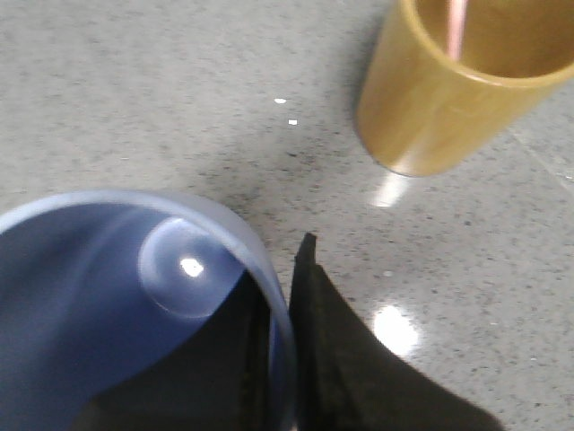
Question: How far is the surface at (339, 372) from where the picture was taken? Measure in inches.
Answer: I'd estimate 2.8 inches.

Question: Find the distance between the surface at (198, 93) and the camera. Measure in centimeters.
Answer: The depth is 30.2 centimeters.

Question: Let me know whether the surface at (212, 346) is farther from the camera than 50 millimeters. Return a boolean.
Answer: True

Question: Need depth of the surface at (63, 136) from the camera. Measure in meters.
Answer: It's roughly 0.300 meters from the lens.

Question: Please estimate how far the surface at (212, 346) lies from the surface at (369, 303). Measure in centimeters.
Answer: Approximately 20.6 centimeters.

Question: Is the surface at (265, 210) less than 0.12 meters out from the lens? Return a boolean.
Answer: False

